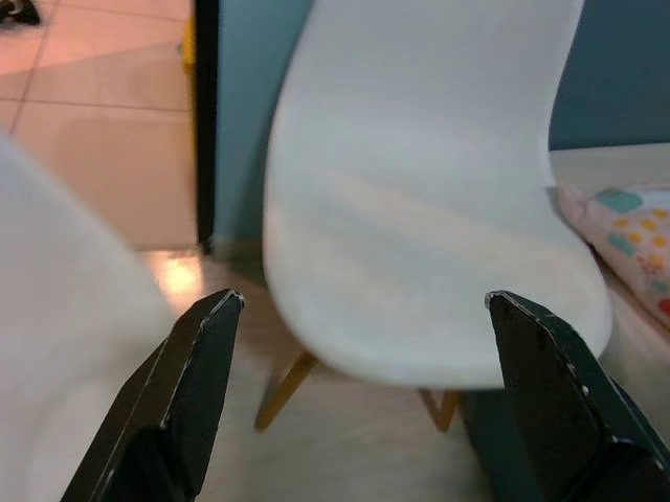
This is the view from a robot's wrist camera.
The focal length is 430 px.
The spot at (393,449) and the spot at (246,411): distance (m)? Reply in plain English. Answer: Estimated: 0.28m.
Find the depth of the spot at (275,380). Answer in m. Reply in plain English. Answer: Estimated at 0.82m.
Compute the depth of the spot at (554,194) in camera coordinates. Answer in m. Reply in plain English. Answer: The depth is 0.62m.
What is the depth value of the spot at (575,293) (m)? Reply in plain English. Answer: Looks like 0.50m.
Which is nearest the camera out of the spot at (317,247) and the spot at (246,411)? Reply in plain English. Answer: The spot at (317,247) is closer to the camera.
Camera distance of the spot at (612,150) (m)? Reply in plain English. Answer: Roughly 0.78m from the viewpoint.
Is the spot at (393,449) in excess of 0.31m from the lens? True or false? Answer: True
